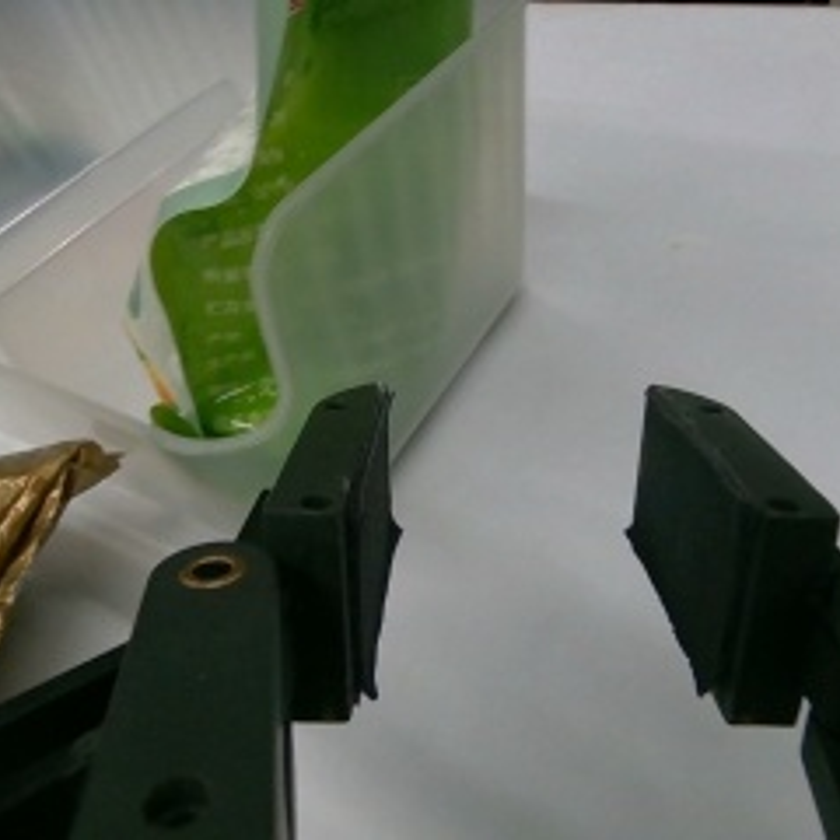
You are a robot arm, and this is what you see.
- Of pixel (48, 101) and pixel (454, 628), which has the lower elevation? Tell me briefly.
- The one that's lower is pixel (454, 628).
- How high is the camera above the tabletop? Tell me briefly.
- The lens's height over the tabletop is 0.157m.
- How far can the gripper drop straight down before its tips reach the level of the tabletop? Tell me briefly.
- To bring its tips level with the tabletop, the hand must descend 0.070m.
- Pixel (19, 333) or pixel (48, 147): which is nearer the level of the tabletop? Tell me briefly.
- Of pixel (19, 333) and pixel (48, 147), pixel (48, 147) is lower.
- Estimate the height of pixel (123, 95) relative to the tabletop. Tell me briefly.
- Measured up from the tabletop, pixel (123, 95) is at 0.048m.
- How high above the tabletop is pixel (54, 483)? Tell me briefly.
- Measured up from the tabletop, pixel (54, 483) is at 0.039m.
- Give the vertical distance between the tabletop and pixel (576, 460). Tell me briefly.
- Measured up from the tabletop, pixel (576, 460) is at 0.000m.
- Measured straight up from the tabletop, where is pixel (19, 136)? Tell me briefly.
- Measured up from the tabletop, pixel (19, 136) is at 0.041m.
